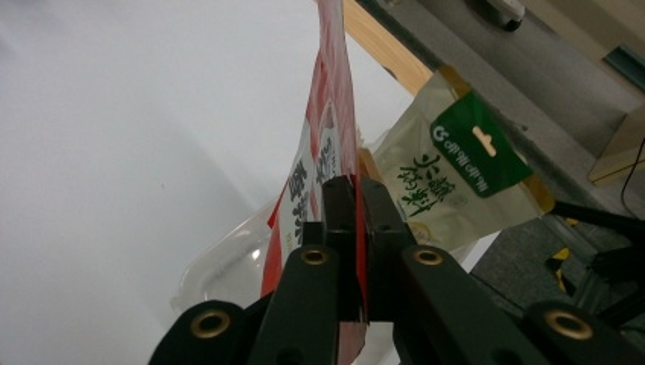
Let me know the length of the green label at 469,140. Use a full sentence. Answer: The longest visible dimension of the green label at 469,140 is 7.0 cm.
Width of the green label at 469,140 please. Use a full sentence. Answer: In reality, the green label at 469,140 is 4.5 cm wide.
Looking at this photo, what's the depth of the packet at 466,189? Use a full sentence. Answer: The packet at 466,189 lies at roughly 26.5 cm from the camera.
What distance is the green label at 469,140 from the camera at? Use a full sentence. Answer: The range from the camera to the green label at 469,140 is 24.5 cm.
